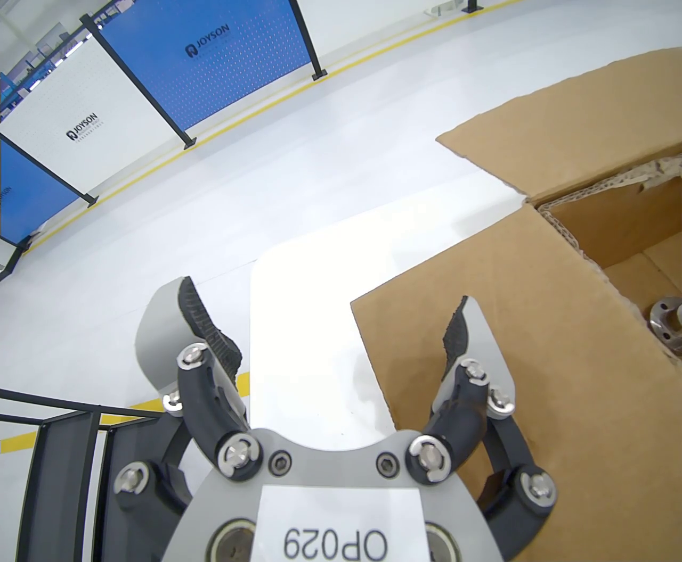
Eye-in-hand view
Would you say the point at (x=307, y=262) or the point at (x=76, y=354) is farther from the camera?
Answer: point at (x=76, y=354)
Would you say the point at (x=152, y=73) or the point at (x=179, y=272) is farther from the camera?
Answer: point at (x=152, y=73)
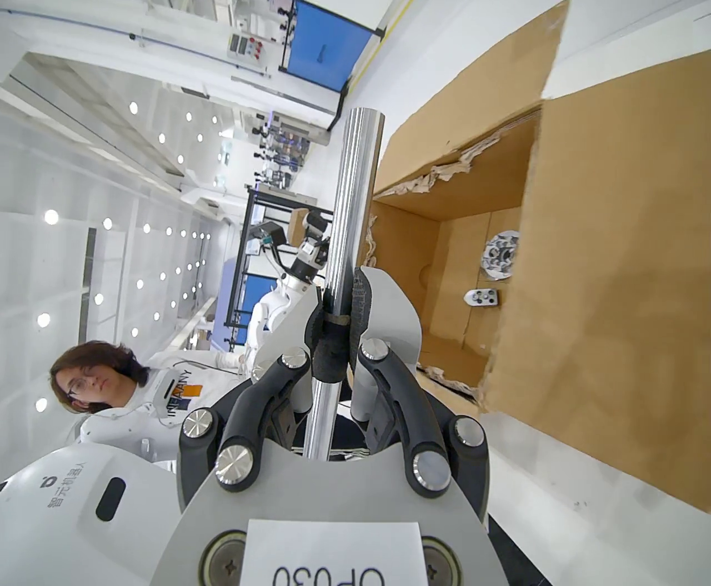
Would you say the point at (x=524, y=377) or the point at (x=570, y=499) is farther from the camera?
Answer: point at (x=570, y=499)
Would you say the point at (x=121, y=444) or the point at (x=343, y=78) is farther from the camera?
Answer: point at (x=343, y=78)
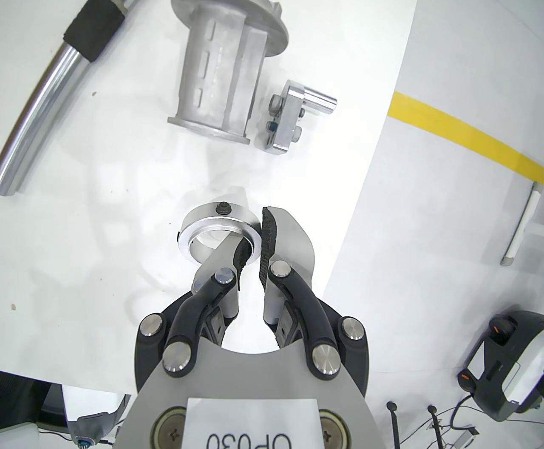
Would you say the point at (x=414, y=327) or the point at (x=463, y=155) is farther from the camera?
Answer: point at (x=414, y=327)
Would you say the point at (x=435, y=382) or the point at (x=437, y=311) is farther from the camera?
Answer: point at (x=435, y=382)
